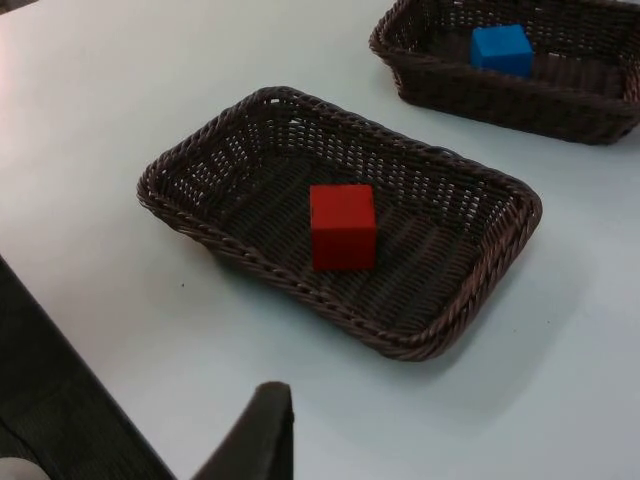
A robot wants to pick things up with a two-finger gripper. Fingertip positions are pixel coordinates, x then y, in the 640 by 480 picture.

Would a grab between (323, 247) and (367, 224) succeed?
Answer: No

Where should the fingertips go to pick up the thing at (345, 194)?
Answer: [[298, 234], [386, 231]]

